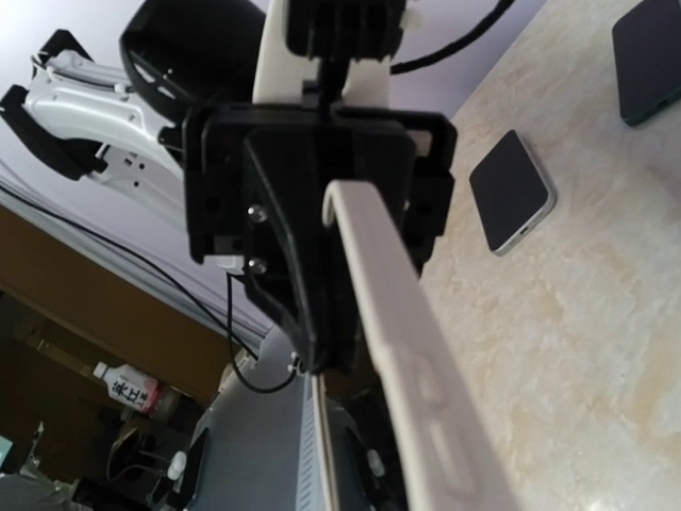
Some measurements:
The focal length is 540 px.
Which one is closer up, the spot at pixel column 286, row 111 or the spot at pixel column 358, row 256? Use a full sentence.
Answer: In the depth comparison of the spot at pixel column 286, row 111 and the spot at pixel column 358, row 256, the closer one is the spot at pixel column 358, row 256.
How much more depth does the spot at pixel column 14, row 417 have than the spot at pixel column 227, row 126? Round it. Use a full sentence.
Answer: From the camera, the spot at pixel column 14, row 417 is more distant than the spot at pixel column 227, row 126 by 444 centimeters.
Estimate depth: the spot at pixel column 143, row 359. Round it. Use a full sentence.
Answer: Judging by eye, the spot at pixel column 143, row 359 is 168 centimeters from the camera.
Which is the far one, the spot at pixel column 605, row 356 or the spot at pixel column 40, row 110? Use a full sentence.
Answer: As for the spot at pixel column 605, row 356 and the spot at pixel column 40, row 110, the farther away is the spot at pixel column 40, row 110.
What's the straight distance from the spot at pixel column 40, row 110 over to the spot at pixel column 358, row 256? Round it. Use a full sentence.
Answer: The spot at pixel column 40, row 110 and the spot at pixel column 358, row 256 are 39 centimeters apart.
